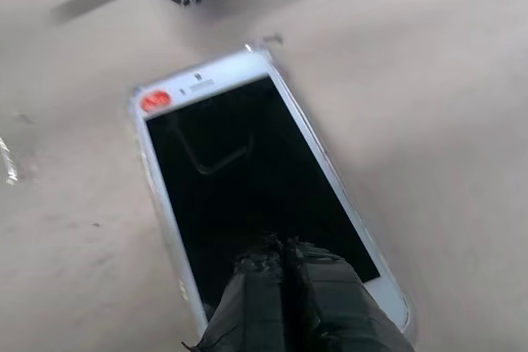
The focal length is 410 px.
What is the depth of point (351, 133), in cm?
14.6
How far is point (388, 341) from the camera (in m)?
0.062
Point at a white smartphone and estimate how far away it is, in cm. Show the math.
Pixel: (211, 156)
Edge pixels: (171, 251), (341, 185)
Size in pixels = √((341 - 171)² + (251 - 185)²) = 182 px
Real size ≈ 6.1 cm
Distance from the camera = focal length · real size / size in pixels = 410 · 6.1 / 182 = 13.7 cm
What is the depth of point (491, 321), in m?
0.114
